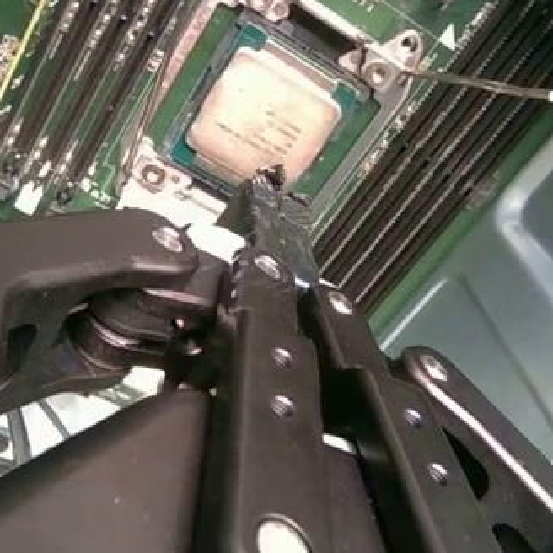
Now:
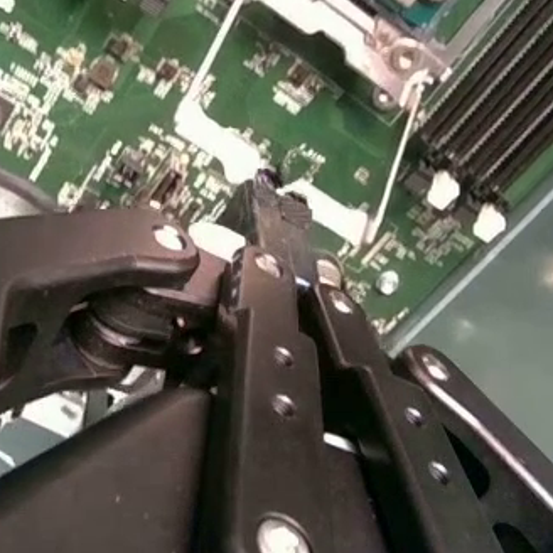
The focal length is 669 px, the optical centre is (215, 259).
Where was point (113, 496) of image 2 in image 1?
on the gripper
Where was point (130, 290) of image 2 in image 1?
on the gripper
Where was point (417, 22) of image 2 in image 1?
hidden
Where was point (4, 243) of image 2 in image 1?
on the gripper
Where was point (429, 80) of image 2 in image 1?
hidden
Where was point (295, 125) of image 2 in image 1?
hidden
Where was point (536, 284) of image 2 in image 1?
hidden
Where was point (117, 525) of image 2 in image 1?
on the gripper
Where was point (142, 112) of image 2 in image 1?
hidden
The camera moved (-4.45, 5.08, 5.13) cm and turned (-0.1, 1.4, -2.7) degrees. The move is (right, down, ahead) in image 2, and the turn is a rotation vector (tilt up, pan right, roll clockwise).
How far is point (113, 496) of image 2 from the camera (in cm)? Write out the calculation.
Match in image 1: it moves with the camera, so can't triangulate
Depth by eye ~ 6.8 cm
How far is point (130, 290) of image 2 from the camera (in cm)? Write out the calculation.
Match in image 1: it moves with the camera, so can't triangulate
Depth by eye ~ 10.9 cm
